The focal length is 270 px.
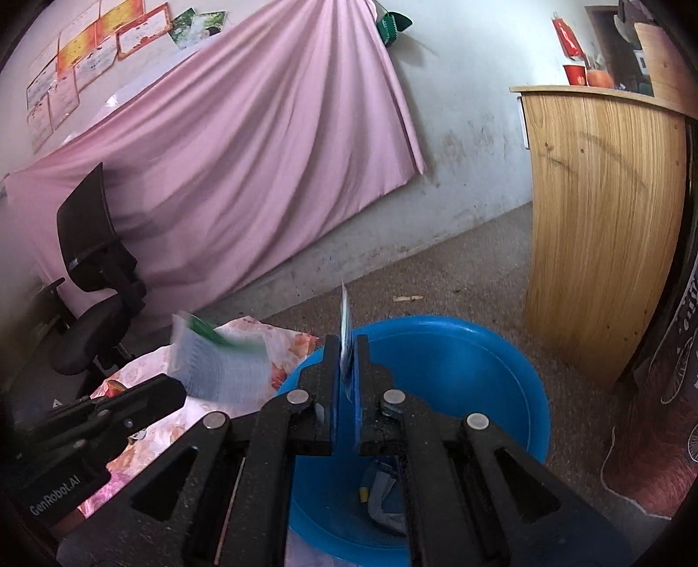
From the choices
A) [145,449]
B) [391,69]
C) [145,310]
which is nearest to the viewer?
[145,449]

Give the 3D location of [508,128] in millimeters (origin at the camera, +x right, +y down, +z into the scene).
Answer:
(945, -856, 1149)

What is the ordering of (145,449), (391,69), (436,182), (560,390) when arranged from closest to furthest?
(145,449) → (560,390) → (391,69) → (436,182)

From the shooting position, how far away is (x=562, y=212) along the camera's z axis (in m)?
0.436

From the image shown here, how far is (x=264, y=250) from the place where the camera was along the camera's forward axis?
1.011 metres

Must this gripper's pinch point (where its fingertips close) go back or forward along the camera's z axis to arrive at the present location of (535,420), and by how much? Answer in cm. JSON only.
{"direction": "forward", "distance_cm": 2.5}

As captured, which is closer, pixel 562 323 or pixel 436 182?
pixel 562 323

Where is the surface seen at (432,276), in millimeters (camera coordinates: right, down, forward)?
(379, -4, 1111)

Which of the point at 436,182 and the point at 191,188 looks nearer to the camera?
the point at 191,188

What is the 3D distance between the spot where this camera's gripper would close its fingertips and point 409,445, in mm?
74

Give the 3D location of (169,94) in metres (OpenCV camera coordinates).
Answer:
(-0.647, -0.677, 0.650)

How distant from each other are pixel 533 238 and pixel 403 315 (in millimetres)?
550

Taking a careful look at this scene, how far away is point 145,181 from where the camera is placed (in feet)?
2.535

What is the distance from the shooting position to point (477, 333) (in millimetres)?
256

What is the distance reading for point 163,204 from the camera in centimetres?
81.7

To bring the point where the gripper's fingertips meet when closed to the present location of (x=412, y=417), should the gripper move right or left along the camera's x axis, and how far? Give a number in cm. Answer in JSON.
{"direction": "right", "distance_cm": 1.9}

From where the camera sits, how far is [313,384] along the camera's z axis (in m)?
0.089

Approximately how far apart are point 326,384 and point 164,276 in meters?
1.098

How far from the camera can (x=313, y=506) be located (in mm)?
186

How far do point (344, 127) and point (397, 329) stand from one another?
86.5 cm

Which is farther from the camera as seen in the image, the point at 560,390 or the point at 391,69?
the point at 391,69

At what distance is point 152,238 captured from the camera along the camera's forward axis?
0.865 m

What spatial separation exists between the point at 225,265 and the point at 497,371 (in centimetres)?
100.5

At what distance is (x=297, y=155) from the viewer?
2.963 ft

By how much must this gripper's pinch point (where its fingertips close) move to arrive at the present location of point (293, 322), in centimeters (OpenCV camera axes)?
(-22.2, 15.7, 100.6)

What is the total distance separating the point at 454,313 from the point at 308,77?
1.031 metres

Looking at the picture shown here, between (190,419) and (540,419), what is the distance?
320mm
